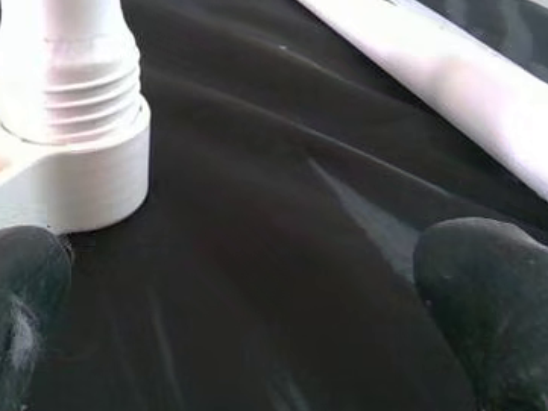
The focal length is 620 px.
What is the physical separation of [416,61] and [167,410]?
236 millimetres

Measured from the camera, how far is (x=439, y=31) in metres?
0.329

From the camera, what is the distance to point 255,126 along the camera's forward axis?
271mm

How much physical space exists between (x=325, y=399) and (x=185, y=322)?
4.3 cm

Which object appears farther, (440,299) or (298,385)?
(298,385)

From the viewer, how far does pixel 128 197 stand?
0.200m

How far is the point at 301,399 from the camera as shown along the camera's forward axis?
0.497ft

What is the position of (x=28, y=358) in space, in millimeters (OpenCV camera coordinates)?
(-32, 20, 76)

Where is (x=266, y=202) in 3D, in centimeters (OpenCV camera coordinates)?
(-0.3, -0.1, 22.5)

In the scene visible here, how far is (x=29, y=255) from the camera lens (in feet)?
0.271

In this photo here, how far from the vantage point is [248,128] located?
0.883ft

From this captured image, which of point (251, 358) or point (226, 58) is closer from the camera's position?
point (251, 358)

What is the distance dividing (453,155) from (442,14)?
20.5 centimetres

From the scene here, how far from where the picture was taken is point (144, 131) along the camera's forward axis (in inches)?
7.66

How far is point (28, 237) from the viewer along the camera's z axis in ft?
0.286

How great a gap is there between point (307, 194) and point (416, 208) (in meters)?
0.039

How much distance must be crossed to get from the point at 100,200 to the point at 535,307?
14.4 cm

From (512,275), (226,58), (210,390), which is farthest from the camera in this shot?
(226,58)

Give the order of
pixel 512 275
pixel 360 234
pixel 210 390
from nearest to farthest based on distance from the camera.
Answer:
pixel 512 275, pixel 210 390, pixel 360 234

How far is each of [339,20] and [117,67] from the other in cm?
23.9

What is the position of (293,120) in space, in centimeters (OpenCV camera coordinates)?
(0.8, -3.8, 27.9)

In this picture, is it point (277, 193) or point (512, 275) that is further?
point (277, 193)

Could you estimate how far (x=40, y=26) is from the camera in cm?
16.2
